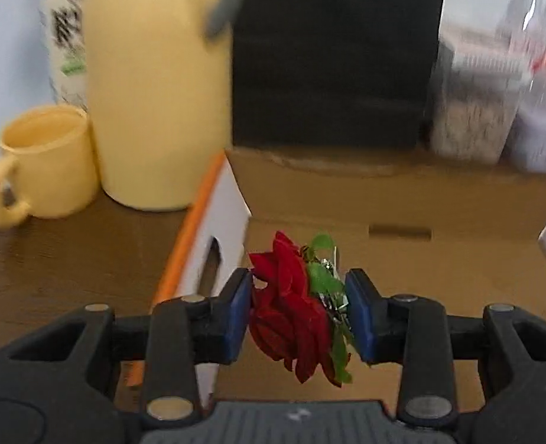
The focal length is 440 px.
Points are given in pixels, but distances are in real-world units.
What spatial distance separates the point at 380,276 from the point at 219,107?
0.204 m

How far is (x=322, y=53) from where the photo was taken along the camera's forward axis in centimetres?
45.8

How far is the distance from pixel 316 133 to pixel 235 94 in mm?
106

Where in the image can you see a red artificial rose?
[289,308]

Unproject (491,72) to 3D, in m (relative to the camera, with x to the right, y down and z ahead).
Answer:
(0.232, -0.155, 0.408)

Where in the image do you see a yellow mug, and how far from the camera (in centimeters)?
[38, 167], 35.5 centimeters

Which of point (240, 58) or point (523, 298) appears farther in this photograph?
point (240, 58)

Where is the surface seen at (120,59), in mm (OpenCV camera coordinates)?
(-124, -127, 323)

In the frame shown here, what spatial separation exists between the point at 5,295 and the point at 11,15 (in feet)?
1.547

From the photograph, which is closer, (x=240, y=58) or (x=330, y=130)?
(x=240, y=58)

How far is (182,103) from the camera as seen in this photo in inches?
13.89

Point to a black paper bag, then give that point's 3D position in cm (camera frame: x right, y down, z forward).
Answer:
[339,13], at (7.0, -22.2, 43.1)

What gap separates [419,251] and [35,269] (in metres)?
0.334

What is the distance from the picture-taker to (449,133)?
1.615 feet

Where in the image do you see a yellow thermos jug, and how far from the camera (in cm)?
[162,42], 31.7 cm

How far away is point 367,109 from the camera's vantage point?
48.8 centimetres

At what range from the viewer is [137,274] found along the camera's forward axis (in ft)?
1.132

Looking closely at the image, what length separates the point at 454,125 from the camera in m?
0.483

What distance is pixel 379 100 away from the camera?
48.4cm

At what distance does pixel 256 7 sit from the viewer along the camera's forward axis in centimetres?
43.5

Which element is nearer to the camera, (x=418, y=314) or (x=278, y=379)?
(x=418, y=314)

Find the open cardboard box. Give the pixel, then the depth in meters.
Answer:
(398, 184), 0.362 meters
